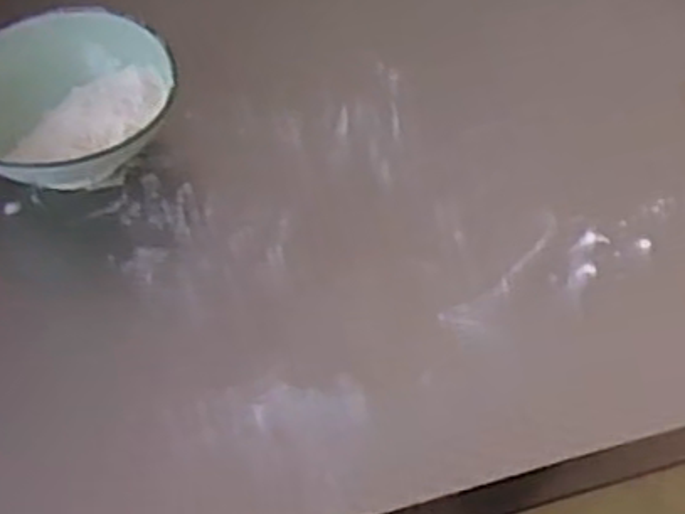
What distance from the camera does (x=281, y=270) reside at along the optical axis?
711 mm

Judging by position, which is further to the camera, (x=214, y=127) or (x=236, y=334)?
(x=214, y=127)

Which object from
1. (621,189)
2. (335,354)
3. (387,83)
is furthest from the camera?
(387,83)

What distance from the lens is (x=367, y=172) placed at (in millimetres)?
767

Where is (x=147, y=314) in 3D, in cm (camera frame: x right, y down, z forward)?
(-12.9, 3.8, 70.8)

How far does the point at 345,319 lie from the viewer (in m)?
0.681

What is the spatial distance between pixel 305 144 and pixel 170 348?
0.622ft

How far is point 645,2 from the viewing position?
3.019 feet

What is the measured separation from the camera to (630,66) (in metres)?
0.837

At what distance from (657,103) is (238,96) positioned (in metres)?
0.319

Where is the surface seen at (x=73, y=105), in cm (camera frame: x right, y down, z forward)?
(-19.6, -11.0, 77.8)

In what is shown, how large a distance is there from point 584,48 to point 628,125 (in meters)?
0.112

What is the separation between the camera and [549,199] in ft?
2.416

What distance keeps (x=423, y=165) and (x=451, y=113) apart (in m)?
0.055

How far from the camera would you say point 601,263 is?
0.699 meters

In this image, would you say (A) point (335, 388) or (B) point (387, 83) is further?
(B) point (387, 83)

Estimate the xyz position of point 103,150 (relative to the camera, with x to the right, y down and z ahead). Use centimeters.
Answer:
(-16.2, -7.2, 72.6)

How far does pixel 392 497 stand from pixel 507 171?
0.270 meters

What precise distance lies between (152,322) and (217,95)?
20.2 cm

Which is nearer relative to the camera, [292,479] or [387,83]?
[292,479]

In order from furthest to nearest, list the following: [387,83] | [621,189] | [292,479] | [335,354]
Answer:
[387,83]
[621,189]
[335,354]
[292,479]

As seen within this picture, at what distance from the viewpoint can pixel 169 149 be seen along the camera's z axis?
30.77 inches

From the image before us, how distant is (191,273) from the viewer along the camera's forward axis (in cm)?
71.2
